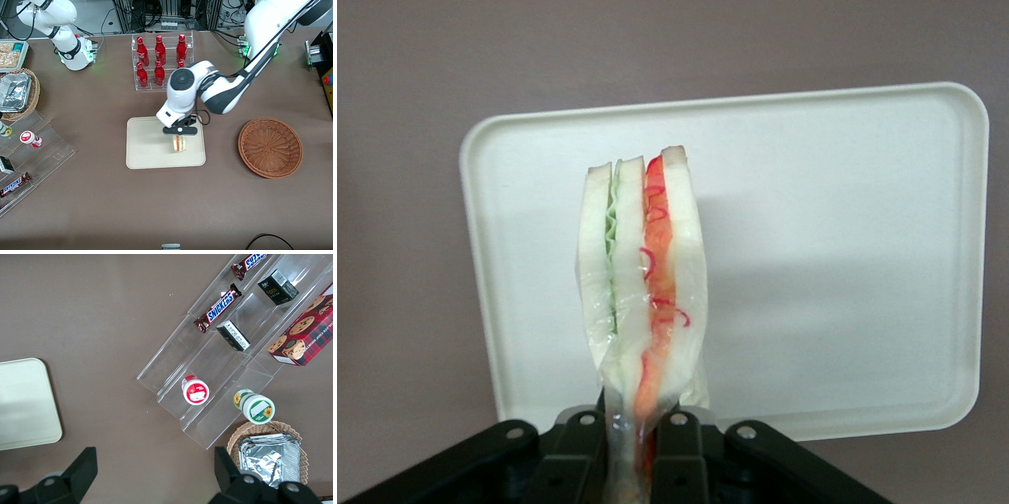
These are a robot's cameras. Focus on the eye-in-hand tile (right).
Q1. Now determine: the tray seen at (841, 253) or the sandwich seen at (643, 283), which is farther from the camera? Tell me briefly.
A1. It would be the tray.

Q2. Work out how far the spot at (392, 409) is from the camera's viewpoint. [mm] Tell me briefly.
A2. Roughly 329 mm from the viewpoint.

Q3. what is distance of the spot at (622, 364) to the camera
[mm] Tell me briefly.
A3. Roughly 136 mm.

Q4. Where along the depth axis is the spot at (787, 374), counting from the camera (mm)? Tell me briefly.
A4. Around 327 mm.

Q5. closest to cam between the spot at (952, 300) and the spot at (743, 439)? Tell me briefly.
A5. Going with the spot at (743, 439).

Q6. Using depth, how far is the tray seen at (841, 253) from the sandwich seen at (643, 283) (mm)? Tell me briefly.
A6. Just about 220 mm.

